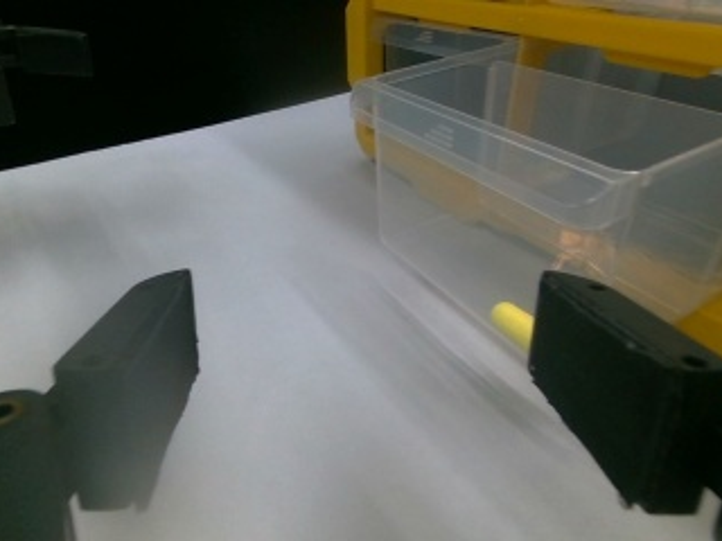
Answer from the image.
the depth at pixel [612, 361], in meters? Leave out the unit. 0.078
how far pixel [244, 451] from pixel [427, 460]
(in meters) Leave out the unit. 0.066
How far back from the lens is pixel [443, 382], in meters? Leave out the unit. 0.202
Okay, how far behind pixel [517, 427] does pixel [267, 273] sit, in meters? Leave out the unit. 0.079
